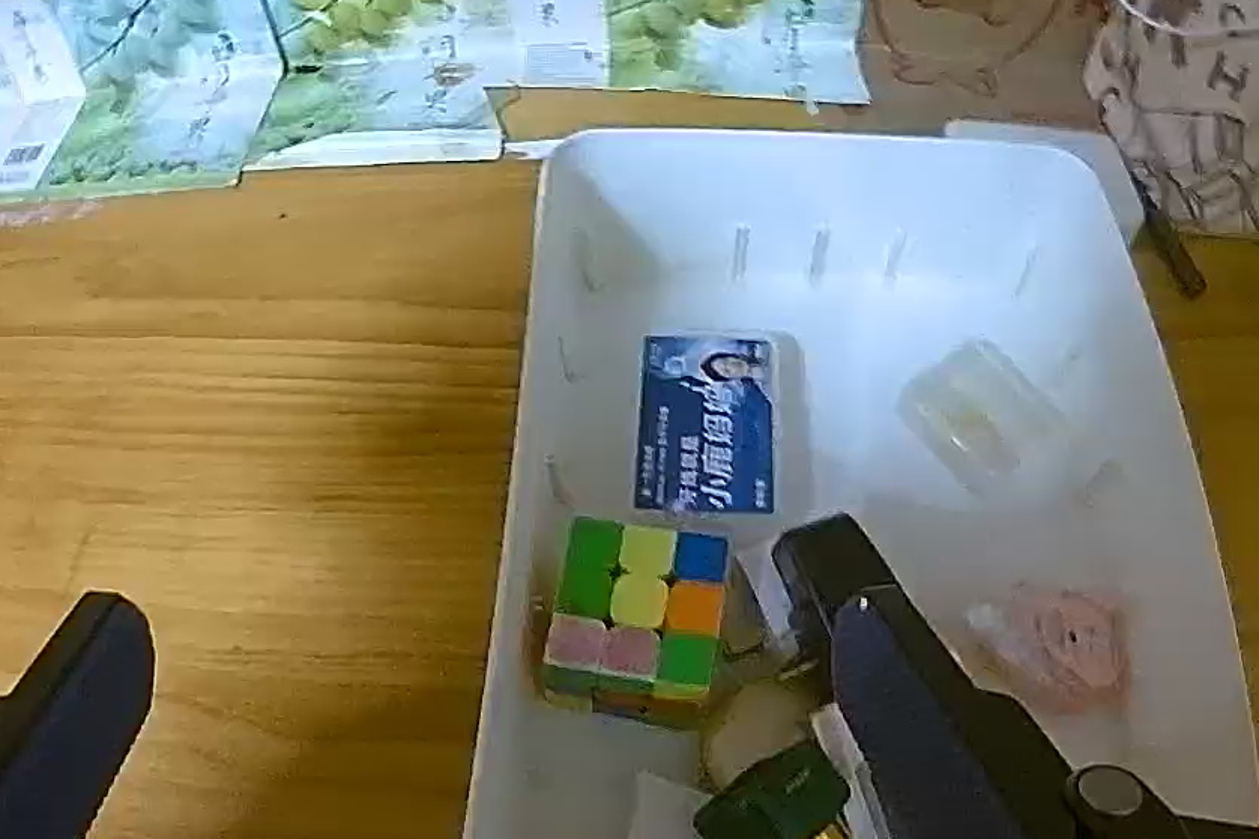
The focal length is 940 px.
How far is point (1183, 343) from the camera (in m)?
0.38
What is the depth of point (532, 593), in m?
0.30
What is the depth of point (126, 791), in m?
0.32
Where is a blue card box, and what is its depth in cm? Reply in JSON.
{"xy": [714, 418], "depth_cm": 35.1}
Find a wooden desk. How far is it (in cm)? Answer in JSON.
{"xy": [214, 423], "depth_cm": 42.2}
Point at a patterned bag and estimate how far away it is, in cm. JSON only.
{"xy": [1250, 93], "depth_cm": 33.8}
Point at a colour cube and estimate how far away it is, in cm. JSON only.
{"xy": [633, 611], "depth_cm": 28.9}
